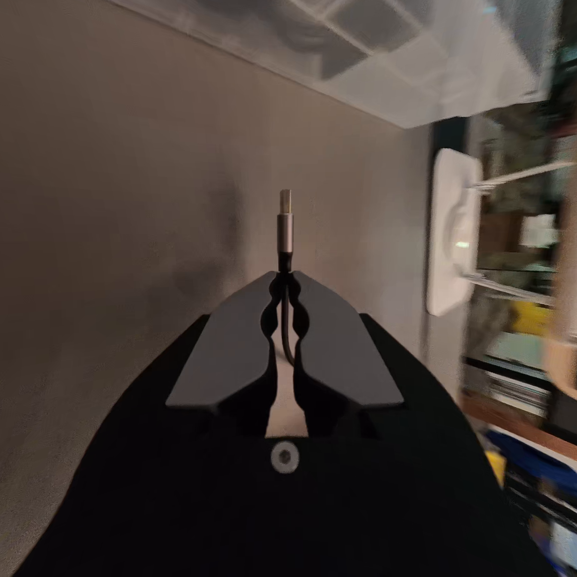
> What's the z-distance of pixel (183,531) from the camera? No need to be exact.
0.04 m.
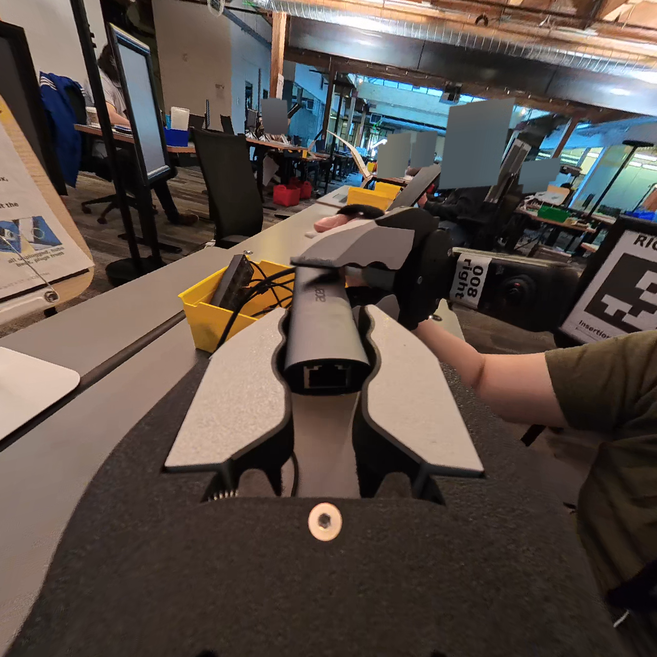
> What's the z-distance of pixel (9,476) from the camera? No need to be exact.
0.27 m.
